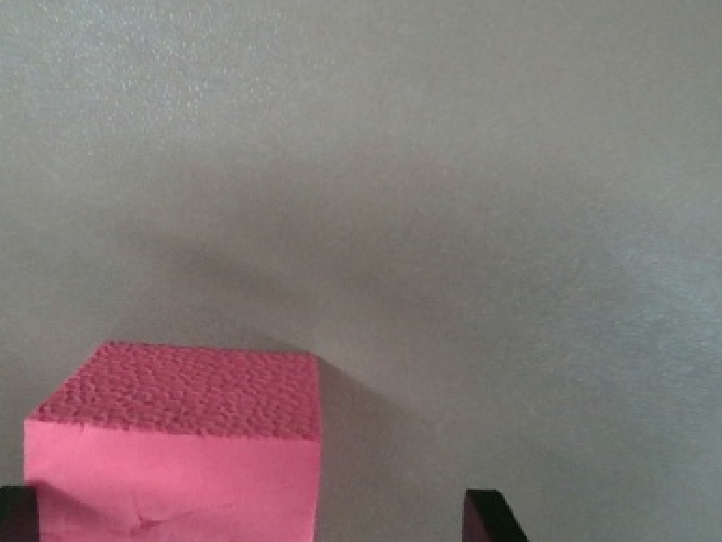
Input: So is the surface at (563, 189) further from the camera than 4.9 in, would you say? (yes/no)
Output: yes
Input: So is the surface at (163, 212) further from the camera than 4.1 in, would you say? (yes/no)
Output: yes
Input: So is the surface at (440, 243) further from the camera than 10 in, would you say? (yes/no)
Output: no
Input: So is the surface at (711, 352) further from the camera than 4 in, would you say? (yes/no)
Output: yes
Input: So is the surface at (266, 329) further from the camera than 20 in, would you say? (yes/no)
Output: no
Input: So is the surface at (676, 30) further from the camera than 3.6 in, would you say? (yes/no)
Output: yes
